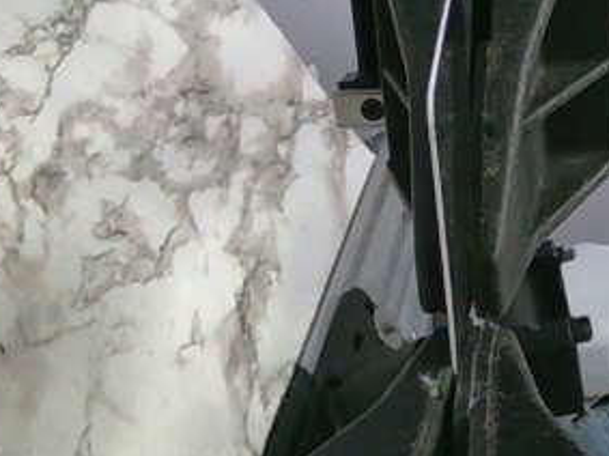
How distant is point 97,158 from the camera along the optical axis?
0.467 m

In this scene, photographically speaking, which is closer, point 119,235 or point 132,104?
point 119,235

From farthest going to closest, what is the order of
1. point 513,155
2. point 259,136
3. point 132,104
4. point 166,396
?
point 259,136, point 132,104, point 166,396, point 513,155

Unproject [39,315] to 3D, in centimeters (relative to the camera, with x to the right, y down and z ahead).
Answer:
(-10.0, 3.4, 39.6)

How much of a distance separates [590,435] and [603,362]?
0.449 metres

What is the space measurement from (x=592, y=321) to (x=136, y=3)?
31.1 cm

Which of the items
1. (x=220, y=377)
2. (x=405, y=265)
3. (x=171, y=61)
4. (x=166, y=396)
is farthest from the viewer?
(x=405, y=265)

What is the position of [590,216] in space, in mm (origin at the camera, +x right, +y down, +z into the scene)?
(237, -10, 748)

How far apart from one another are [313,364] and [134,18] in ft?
0.704

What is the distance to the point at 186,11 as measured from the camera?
1.949 feet

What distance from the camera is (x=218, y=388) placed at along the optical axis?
0.460 meters

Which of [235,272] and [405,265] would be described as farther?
[405,265]

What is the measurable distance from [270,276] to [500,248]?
389 millimetres

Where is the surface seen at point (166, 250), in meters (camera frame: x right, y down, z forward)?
(-0.064, 0.011, 0.476)

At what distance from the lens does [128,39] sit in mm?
529

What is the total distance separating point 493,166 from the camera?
0.155 meters

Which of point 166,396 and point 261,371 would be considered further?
point 261,371

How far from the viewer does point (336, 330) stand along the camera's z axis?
55.0 cm

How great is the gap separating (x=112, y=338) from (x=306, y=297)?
0.517 ft

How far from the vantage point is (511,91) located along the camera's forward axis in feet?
0.527

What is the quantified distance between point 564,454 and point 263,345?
41.8 centimetres

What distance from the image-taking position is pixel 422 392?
0.110 metres

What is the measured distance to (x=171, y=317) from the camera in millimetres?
456
